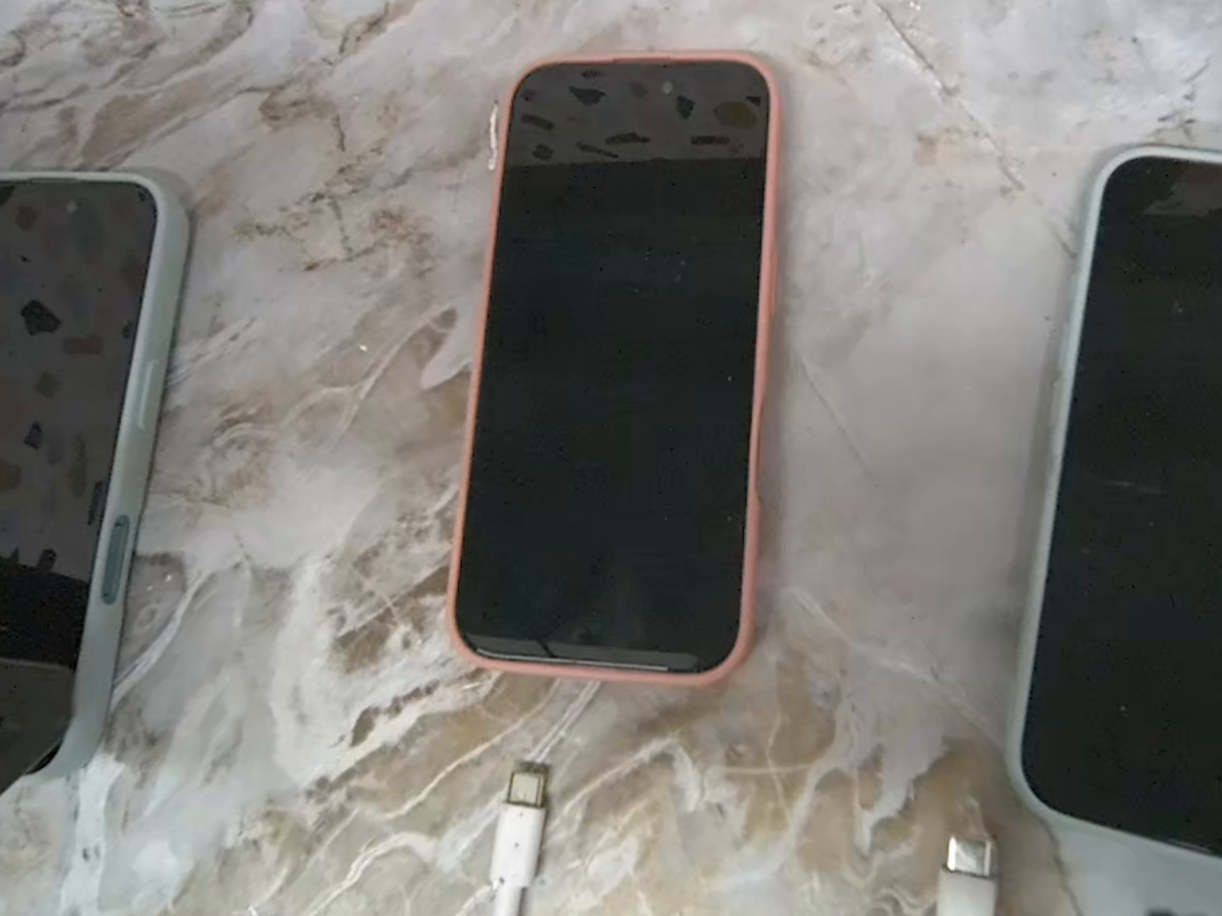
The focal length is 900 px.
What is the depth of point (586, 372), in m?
0.224
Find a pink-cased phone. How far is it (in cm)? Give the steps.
Pixel: (615, 365)
Opposite edges: (597, 680), (638, 55)
Span in pixels = √((638 - 597)² + (680 - 55)²) = 626 px
Real span ≈ 14.9 cm
Distance = focal length · real span / span in pixels = 900 · 14.9 / 626 = 21.4 cm
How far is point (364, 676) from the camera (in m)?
0.225
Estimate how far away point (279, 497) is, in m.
0.237
